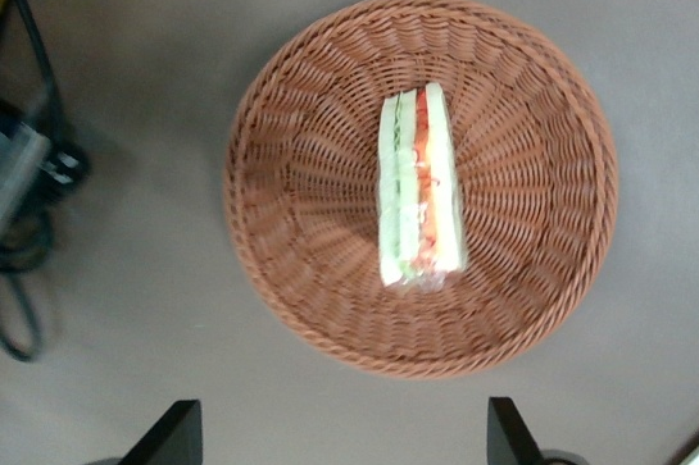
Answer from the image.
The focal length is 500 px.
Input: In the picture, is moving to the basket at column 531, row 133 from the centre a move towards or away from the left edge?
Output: away from
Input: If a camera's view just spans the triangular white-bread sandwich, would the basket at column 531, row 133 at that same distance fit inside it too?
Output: no
